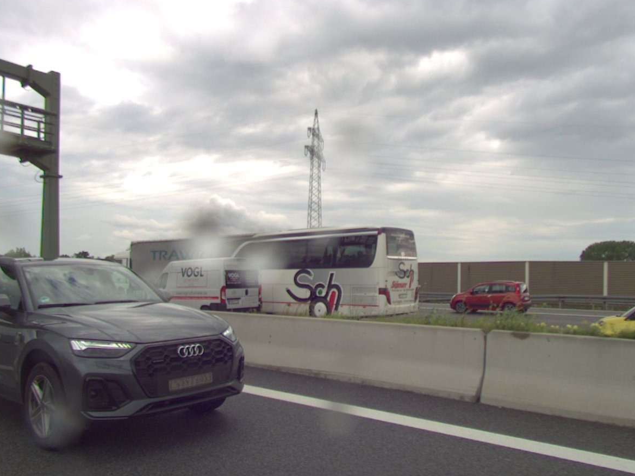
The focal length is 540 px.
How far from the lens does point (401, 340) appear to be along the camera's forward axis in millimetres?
6942

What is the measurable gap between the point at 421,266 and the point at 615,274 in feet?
79.2

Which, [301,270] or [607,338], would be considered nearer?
[607,338]

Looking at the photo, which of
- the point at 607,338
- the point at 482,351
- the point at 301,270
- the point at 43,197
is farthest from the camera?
the point at 301,270

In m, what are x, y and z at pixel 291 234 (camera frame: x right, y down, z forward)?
(-1.07, -0.13, 22.05)

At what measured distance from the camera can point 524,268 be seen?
131ft

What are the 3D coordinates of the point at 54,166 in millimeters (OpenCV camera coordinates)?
(-9089, -2416, 18561)

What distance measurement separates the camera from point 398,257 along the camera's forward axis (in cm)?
1861

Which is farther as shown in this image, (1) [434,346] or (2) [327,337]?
(2) [327,337]

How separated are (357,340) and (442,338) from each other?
126 centimetres

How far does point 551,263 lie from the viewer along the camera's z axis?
3909 centimetres

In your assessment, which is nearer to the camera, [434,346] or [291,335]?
[434,346]

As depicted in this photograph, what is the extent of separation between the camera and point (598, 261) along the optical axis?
37.4 meters

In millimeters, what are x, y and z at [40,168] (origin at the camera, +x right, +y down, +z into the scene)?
(-9458, -2295, 18327)

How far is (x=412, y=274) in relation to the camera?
18.8 metres

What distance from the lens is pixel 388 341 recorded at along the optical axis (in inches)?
276

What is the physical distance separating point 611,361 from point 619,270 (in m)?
35.9

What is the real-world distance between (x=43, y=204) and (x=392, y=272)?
12179mm

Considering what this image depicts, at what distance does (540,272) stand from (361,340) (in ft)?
117

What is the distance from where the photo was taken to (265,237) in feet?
75.0

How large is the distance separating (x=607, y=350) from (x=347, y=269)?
47.7ft

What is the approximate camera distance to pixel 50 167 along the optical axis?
1842 centimetres

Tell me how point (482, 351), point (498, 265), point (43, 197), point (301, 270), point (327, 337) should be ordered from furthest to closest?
point (498, 265) > point (301, 270) > point (43, 197) > point (327, 337) > point (482, 351)
